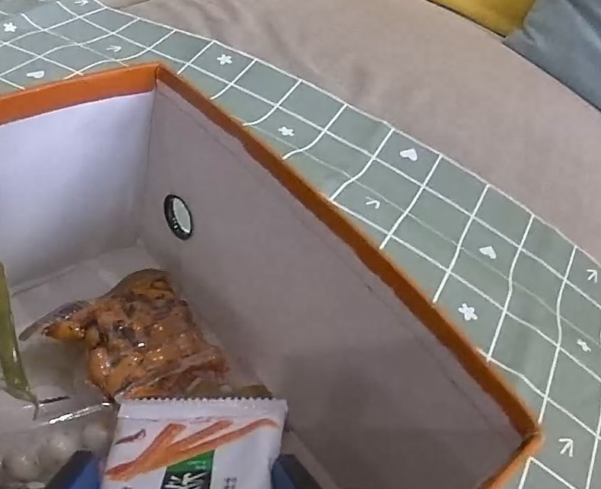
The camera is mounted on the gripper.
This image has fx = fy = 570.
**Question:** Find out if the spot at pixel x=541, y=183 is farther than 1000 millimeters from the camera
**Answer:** No.

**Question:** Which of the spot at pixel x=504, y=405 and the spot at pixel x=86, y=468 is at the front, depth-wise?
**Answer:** The spot at pixel x=86, y=468.

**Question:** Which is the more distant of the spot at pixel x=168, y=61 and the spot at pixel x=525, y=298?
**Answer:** The spot at pixel x=168, y=61.

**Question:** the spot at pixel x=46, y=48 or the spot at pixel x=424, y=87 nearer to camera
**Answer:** The spot at pixel x=46, y=48.

